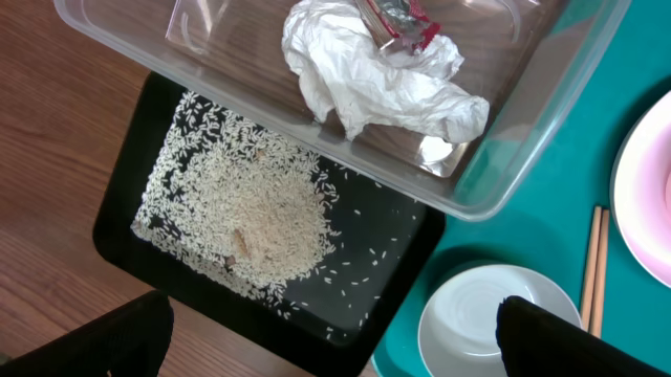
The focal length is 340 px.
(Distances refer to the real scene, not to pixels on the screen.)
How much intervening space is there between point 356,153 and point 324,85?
59 mm

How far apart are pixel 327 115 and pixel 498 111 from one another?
5.60 inches

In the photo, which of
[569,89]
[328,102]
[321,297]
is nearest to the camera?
[569,89]

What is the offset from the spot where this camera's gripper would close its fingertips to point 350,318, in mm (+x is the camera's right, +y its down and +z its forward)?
(14, 91, 233)

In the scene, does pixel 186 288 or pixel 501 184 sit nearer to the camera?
pixel 501 184

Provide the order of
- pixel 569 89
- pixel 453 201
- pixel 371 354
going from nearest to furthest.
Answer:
pixel 569 89
pixel 453 201
pixel 371 354

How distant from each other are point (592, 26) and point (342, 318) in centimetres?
29.2

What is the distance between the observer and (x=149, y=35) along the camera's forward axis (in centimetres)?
29.4

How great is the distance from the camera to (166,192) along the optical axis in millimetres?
333

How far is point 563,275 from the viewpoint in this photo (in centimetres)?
29.2

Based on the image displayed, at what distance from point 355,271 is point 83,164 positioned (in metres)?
0.296

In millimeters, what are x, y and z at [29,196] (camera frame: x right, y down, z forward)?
(-327, 7, 358)

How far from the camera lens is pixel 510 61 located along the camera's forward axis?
27.6cm

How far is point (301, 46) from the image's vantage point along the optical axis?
256 mm

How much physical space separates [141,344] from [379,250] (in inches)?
9.79

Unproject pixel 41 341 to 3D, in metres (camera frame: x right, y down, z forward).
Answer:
(-0.338, 0.174, 0.385)

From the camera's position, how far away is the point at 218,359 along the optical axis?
14.06 inches

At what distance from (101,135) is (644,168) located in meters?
0.480

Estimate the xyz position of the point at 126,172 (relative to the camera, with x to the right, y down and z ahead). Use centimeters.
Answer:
(-19.1, -1.6, 30.5)

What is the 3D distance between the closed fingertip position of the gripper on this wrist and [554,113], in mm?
171

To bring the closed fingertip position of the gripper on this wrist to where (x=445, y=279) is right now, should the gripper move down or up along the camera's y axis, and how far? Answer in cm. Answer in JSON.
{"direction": "down", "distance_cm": 4.7}

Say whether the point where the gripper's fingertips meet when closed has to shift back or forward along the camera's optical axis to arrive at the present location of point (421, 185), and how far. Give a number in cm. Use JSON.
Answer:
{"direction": "forward", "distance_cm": 14.9}

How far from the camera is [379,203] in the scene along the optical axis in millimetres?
307

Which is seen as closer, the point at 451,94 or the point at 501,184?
the point at 501,184

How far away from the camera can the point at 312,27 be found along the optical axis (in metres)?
0.245

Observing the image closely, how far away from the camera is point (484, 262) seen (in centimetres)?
28.9

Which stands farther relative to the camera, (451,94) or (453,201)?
(451,94)
